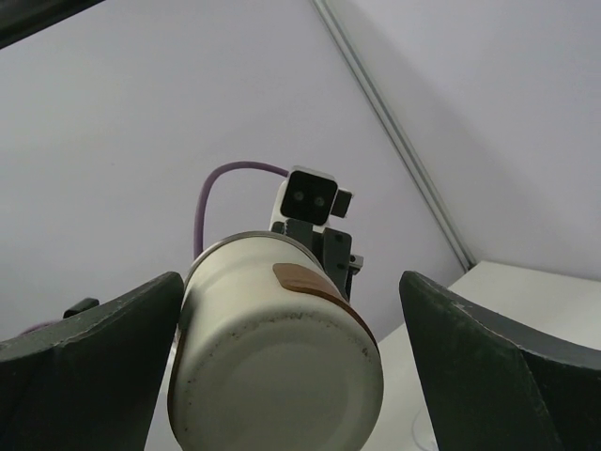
Are the camera and the surface at (343, 421) separated by more than 5 cm?
yes
Is the surface at (286, 16) more in the foreground than the surface at (82, 355)?
no
Which is nearer to us in this shot, the surface at (593, 181) or the surface at (520, 168)? Answer in a sentence.
That's the surface at (593, 181).
Is the surface at (214, 108) nearer to the camera than the surface at (545, 352), or the other way round? Answer in a sentence.
That would be the surface at (545, 352).
What's the as-the-crow-flies distance from the surface at (343, 421) to the surface at (82, 355), in cm? Roughly is fine. Tell me briefly.
roughly 7 cm
